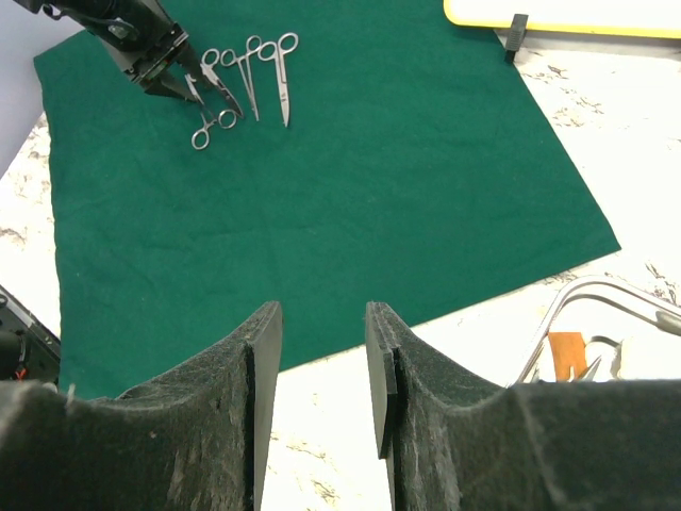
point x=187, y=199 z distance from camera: 0.496 m
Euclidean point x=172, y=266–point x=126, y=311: 0.077 m
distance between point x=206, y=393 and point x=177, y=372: 0.018 m
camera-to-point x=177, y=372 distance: 0.085 m
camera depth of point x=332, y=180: 0.438 m
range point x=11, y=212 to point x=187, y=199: 0.326 m
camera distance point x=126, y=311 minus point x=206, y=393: 0.410 m
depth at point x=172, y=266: 0.476 m
